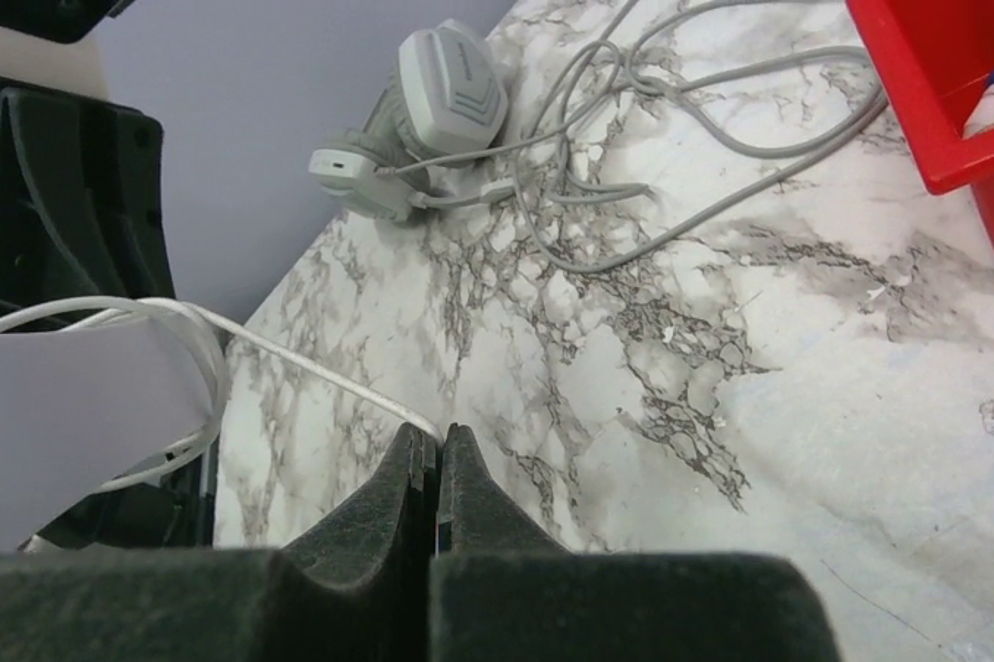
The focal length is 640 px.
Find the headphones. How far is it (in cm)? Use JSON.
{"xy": [439, 113], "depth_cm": 46.2}
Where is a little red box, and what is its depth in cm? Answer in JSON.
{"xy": [936, 40], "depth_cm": 23.4}
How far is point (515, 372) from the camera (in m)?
0.365
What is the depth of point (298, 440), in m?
0.519
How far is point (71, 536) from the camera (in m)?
0.532
